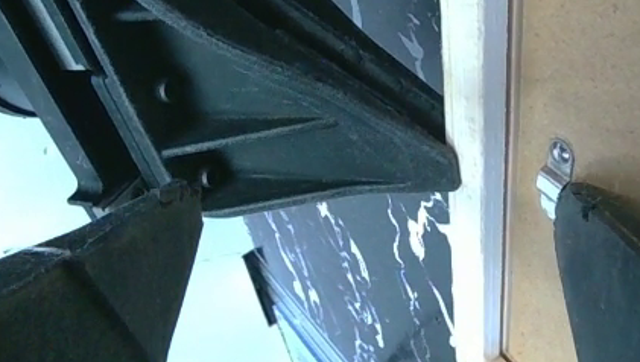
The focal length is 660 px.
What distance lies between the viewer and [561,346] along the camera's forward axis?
18.0 centimetres

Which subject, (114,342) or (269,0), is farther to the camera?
(269,0)

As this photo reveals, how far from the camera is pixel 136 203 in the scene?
13.1 cm

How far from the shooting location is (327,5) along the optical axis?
0.579ft

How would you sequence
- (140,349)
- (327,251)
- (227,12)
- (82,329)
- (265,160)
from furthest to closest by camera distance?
(327,251)
(265,160)
(227,12)
(140,349)
(82,329)

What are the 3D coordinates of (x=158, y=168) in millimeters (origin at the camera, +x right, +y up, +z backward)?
(-43, 4, -185)

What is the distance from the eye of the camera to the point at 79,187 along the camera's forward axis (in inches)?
7.69

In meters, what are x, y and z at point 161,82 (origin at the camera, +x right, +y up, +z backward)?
(-0.041, 0.026, -0.177)

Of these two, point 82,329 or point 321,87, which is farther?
point 321,87

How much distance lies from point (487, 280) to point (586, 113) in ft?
0.235

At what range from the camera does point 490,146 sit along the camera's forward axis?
15.6cm

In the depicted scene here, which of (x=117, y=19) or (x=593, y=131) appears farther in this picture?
(x=117, y=19)

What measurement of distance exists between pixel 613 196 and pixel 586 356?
34 millimetres

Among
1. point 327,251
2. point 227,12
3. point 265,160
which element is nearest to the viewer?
point 227,12

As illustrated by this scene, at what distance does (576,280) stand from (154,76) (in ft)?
0.378

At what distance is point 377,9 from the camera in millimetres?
216

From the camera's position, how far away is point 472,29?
0.138 meters

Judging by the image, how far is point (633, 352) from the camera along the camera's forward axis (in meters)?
0.098

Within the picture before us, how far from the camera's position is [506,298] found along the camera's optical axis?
0.195m

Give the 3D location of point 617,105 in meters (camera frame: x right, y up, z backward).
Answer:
(0.058, 0.014, -0.121)

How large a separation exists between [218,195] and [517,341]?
0.329 ft

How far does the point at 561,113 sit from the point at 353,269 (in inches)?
9.90

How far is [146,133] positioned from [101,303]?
7.7 centimetres
